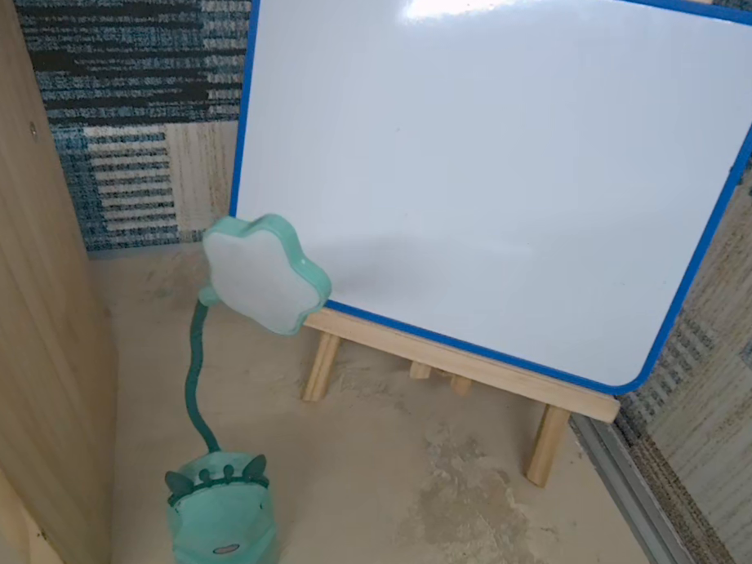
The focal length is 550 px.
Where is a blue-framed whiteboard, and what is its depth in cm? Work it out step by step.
Location: (491, 157)
Edges: (240, 120), (722, 210)
Size in the image = √((722 - 240)² + (210 - 120)²) = 490 px
Real size ≈ 29.9 cm
Depth = focal length · real size / size in the image = 550 · 29.9 / 490 = 33.6 cm
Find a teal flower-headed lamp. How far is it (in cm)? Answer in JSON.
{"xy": [225, 546], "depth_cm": 29.0}
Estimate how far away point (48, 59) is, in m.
0.458
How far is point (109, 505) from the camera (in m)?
0.368
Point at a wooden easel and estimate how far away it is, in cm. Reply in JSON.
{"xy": [457, 360], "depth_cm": 38.2}
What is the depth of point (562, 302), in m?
0.355
